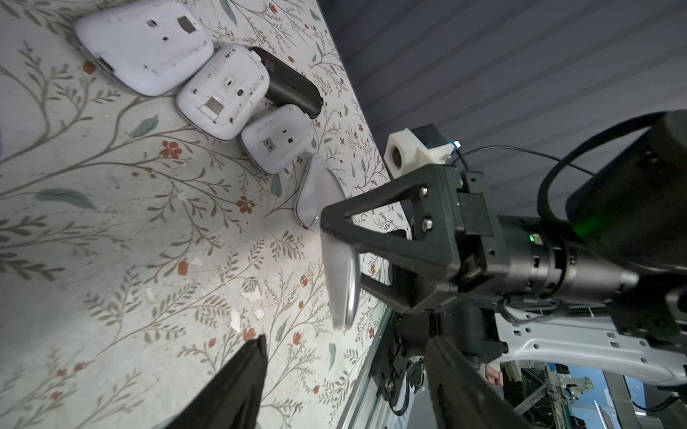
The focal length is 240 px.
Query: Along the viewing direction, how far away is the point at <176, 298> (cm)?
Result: 18.0 cm
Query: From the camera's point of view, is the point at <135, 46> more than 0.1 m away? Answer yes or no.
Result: yes
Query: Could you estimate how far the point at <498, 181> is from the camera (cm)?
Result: 53.3 cm
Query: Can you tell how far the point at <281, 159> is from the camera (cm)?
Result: 26.8 cm
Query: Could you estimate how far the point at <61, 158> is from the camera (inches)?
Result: 5.9 in
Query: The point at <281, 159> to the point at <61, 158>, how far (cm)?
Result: 16.1 cm
